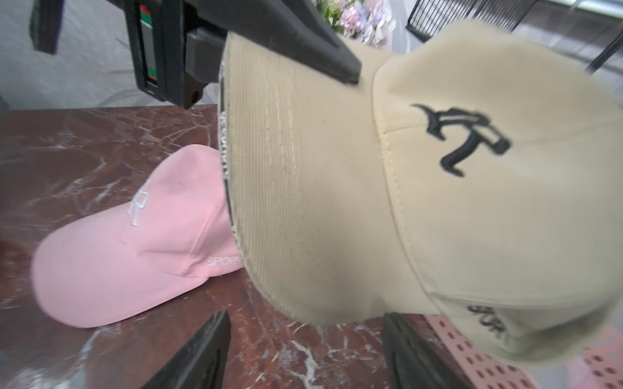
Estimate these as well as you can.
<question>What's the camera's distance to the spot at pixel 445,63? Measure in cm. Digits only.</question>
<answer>12.1</answer>
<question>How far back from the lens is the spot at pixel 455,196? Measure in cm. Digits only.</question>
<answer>10.9</answer>
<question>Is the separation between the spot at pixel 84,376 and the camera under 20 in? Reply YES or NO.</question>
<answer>YES.</answer>
